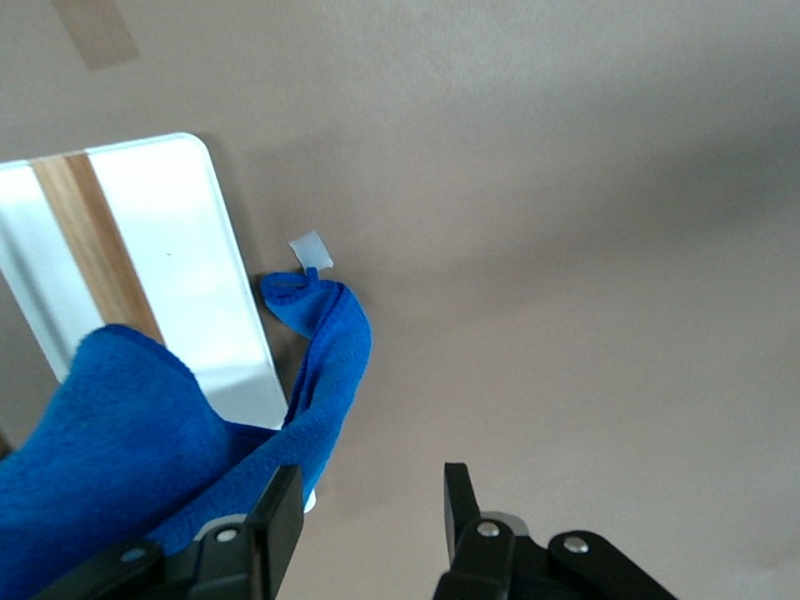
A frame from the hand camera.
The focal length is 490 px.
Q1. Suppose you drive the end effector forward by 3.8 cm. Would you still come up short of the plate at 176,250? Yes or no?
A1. Yes

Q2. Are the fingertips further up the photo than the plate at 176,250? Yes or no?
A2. No.

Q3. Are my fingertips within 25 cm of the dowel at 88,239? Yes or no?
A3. Yes

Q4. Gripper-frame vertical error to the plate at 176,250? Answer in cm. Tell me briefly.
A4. 8.3 cm up in the wrist view.

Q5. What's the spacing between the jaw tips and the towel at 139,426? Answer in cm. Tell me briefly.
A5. Around 7.8 cm to the towel at 139,426.

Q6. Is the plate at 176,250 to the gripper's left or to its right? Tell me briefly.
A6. That's left.

